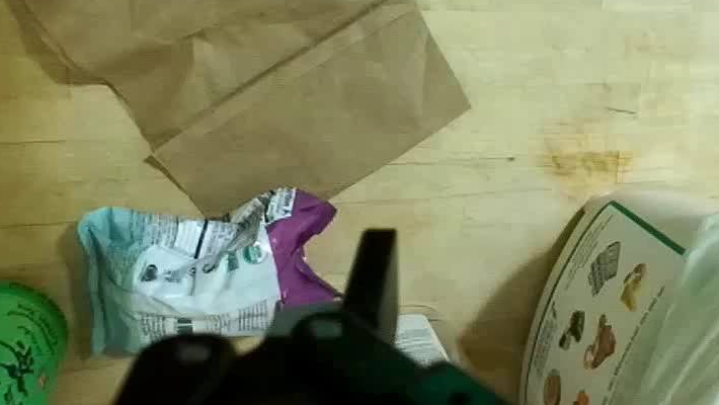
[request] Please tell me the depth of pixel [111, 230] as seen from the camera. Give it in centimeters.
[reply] 41.2 centimeters.
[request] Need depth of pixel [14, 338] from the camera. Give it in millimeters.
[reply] 387 millimeters.
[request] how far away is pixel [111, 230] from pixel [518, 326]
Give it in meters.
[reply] 0.271 meters.
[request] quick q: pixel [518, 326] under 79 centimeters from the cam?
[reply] Yes.
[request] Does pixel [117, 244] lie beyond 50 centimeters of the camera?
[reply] No.
